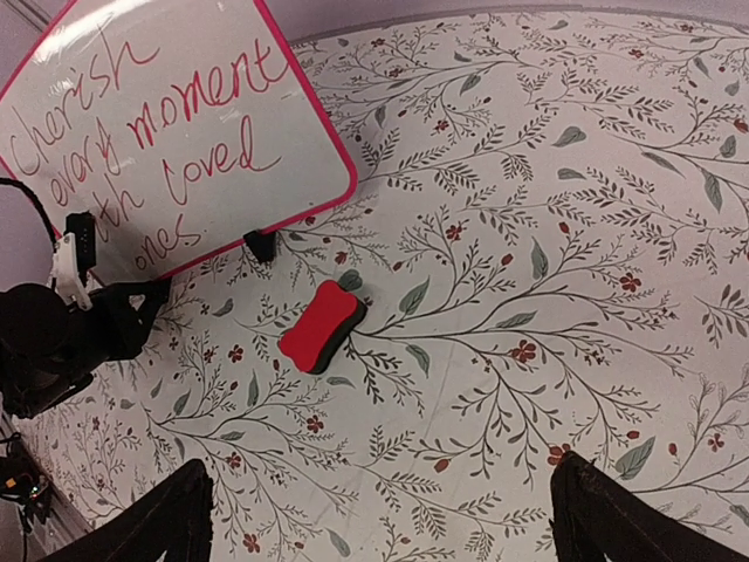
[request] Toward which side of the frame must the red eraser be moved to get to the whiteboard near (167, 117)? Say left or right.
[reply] left
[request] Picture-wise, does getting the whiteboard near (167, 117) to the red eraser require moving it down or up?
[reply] down
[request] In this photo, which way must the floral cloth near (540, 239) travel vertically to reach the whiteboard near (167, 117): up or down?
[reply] up
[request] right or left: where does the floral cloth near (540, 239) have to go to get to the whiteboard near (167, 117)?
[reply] left
